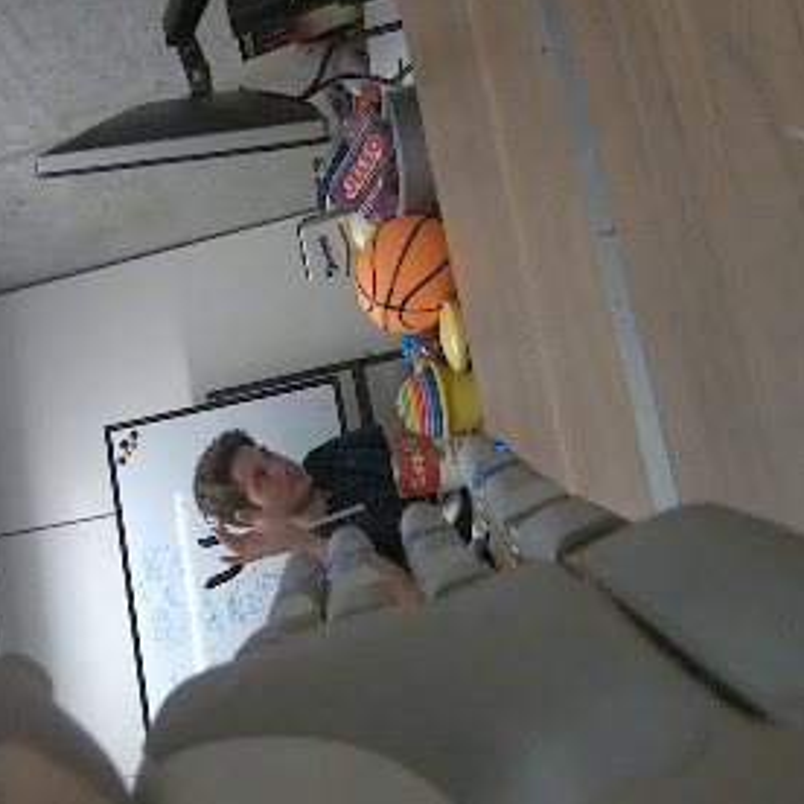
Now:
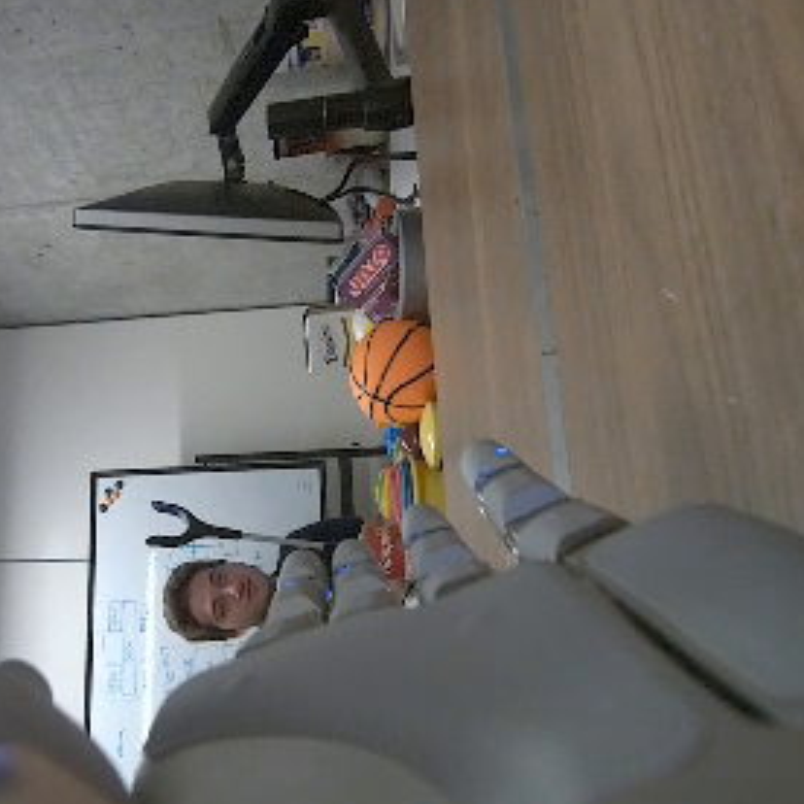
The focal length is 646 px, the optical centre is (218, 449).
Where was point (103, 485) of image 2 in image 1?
[118, 437]
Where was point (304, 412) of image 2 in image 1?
[312, 328]
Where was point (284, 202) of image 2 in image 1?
[257, 108]
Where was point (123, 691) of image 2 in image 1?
[170, 636]
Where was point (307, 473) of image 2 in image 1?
[321, 390]
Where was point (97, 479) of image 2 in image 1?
[111, 432]
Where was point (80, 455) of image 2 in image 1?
[91, 411]
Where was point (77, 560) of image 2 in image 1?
[104, 516]
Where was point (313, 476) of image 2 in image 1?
[327, 392]
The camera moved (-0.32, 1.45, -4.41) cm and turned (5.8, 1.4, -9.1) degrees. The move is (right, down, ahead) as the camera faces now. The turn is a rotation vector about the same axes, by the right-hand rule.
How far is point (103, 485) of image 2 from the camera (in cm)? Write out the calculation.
Same point in image 1: (118, 437)
Lens distortion: small
Without the rotation = (118, 437) rotated by (-5.8, -1.4, 9.1) degrees = (100, 485)
Parallax in x = 100 - 103 = -3 px, too small to triangulate
Depth by eye ≈ 214.2 cm
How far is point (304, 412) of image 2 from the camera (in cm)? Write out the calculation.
Same point in image 1: (312, 328)
Lens distortion: small, but non-square pixels can throw off triangulation
Depth by eye ≈ 233.5 cm
